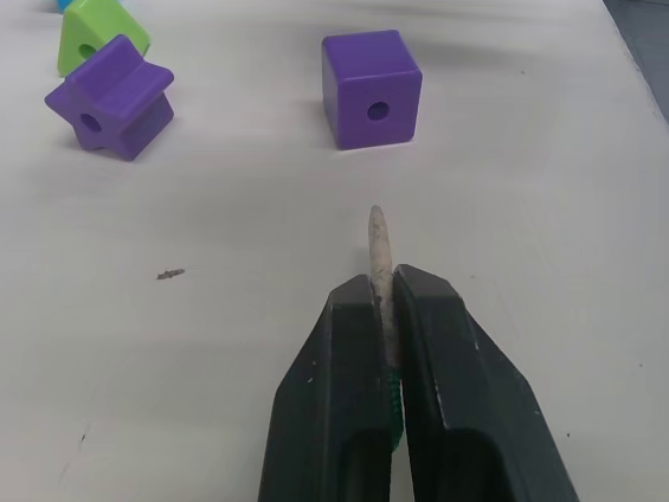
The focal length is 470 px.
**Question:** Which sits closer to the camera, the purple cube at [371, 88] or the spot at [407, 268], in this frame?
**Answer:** the spot at [407, 268]

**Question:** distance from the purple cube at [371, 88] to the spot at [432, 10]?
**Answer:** 12 cm

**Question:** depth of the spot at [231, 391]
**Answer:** 11 cm

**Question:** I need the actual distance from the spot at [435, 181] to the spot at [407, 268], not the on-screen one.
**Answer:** 7 cm

